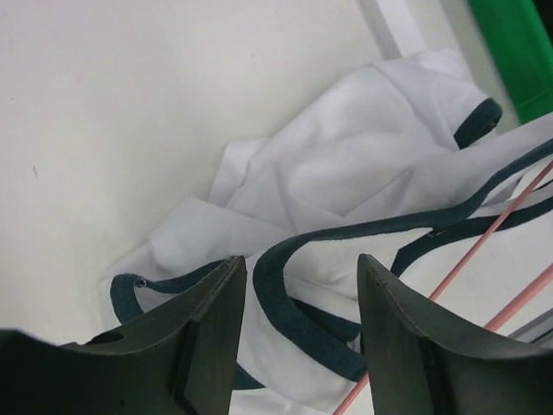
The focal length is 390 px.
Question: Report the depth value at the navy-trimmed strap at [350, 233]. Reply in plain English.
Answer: 0.217m, roughly.

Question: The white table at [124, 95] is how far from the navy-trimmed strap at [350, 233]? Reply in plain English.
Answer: Estimated: 0.210m.

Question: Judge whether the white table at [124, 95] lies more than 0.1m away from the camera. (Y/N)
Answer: Y

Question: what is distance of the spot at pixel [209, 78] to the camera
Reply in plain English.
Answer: It's about 0.323m away.

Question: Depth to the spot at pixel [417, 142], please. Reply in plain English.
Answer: Maybe 0.272m.

